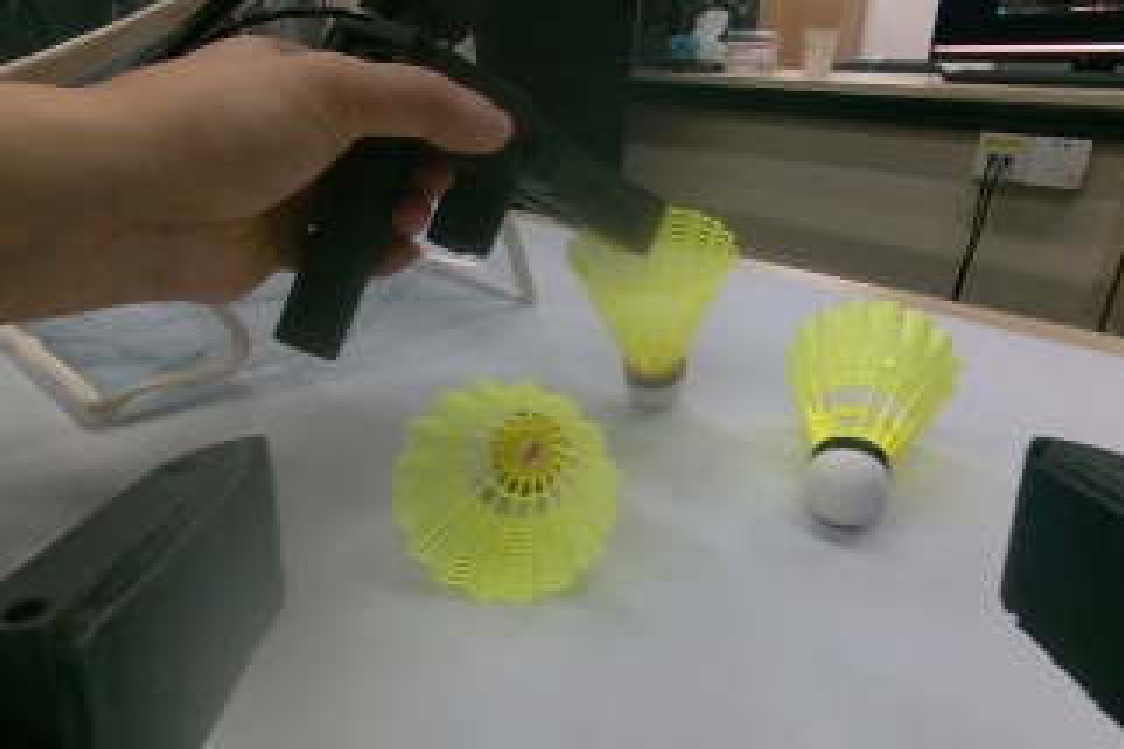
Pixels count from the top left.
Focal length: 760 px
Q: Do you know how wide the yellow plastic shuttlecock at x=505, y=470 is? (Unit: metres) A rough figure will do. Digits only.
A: 0.06
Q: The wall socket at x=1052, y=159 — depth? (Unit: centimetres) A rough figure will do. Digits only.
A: 135
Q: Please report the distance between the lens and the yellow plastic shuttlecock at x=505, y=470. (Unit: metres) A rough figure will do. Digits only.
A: 0.26
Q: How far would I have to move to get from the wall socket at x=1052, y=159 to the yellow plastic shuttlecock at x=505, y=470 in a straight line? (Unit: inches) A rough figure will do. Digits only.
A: 58
